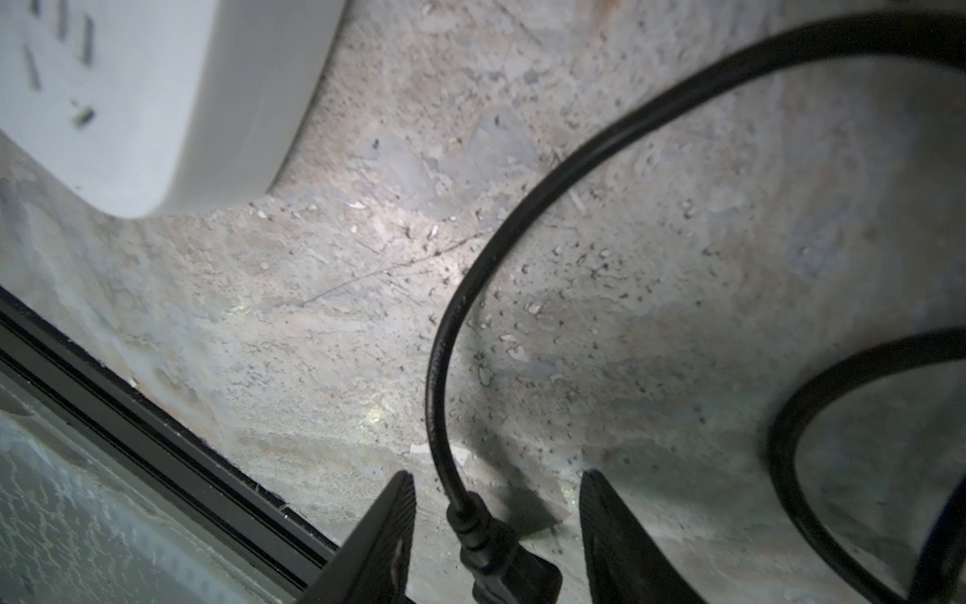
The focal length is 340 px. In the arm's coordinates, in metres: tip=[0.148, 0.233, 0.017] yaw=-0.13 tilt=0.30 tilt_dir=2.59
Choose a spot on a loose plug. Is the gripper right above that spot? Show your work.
Loose plug: pixel (501, 555)
Spot straight below the gripper: (504, 456)
Offset right in the image ≈ 0.004 m
Offset up in the image ≈ -0.015 m
Image right, in the arm's axes = (cos(yaw), sin(yaw)) = (cos(-0.13), sin(-0.13)) = (0.992, -0.130)
Image up, in the arm's axes = (-sin(yaw), cos(yaw)) = (0.130, 0.992)
Move = offset right × image right + offset up × image up = 0.004 × (0.992, -0.130) + (-0.015) × (0.130, 0.992) = (0.002, -0.015) m
Target = tip + move = (0.148, 0.233) + (0.002, -0.015) = (0.150, 0.218) m
Distance to move = √(0.002² + (-0.015)²) = 0.015 m
Lined up (within 0.02 m)? 0.015 < 0.02, so yes
